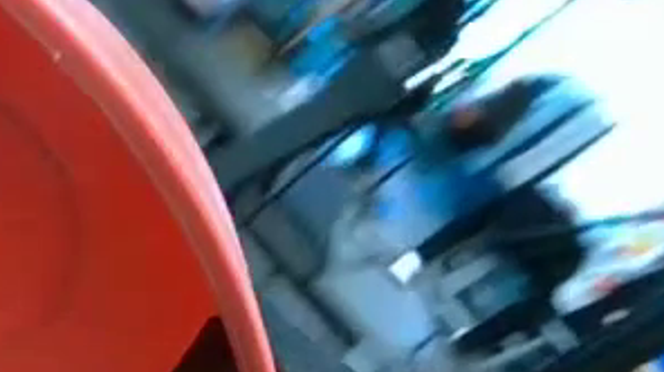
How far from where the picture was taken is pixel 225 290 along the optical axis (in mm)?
78

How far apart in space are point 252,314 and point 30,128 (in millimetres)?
65

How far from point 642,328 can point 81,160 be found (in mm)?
649

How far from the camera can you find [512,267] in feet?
8.78

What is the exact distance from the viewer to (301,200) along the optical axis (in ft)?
3.96

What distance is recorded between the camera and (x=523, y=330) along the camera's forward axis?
8.550 feet

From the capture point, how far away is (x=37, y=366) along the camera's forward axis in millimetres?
129

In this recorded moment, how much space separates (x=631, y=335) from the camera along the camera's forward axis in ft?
2.23

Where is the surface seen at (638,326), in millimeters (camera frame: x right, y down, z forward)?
(258, 123, 679)

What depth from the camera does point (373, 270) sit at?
131.5 cm

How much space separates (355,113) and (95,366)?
2.125 ft

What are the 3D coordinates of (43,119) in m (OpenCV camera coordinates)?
(-0.049, -0.011, 0.118)

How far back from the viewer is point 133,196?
0.382 ft

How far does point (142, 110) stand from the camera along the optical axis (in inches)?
2.88

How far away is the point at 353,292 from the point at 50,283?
1.05 m

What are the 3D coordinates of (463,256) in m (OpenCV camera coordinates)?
(0.440, 0.251, 2.650)

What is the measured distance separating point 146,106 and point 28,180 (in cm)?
6.3
